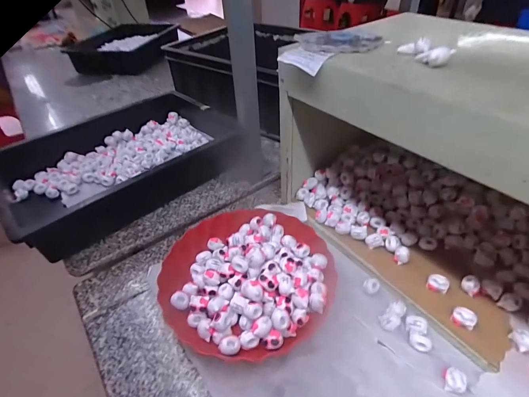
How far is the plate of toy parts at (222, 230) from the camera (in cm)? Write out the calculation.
Opposite edges: (157, 282), (337, 282)
Actual size ≈ 26.6 cm
Apparent size = 337 − 157 = 180 px
Focal length ≈ 310 px
Distance = focal length × actual size ÷ apparent size = 310 × 26.6 ÷ 180 = 45.8 cm
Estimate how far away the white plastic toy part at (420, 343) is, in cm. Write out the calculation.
Opposite edges: (408, 338), (432, 347)
Actual size ≈ 3.1 cm
Apparent size = √((432 − 408)² + (347 − 338)²) = 26 px
Distance = focal length × actual size ÷ apparent size = 310 × 3.1 ÷ 26 = 37.0 cm
